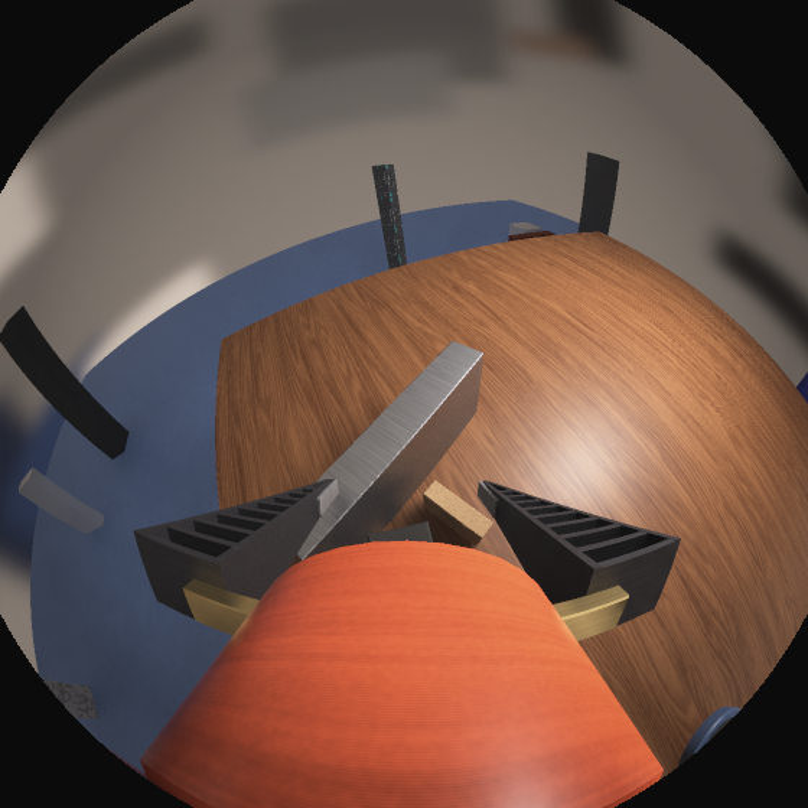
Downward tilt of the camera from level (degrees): 51 degrees
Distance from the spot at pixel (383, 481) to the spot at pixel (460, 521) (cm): 6.6 cm
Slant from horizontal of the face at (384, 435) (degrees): 0 degrees
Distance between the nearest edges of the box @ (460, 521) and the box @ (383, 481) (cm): 1.6 cm
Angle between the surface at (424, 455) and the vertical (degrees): 0 degrees
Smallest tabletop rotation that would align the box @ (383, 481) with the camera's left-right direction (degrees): 51 degrees
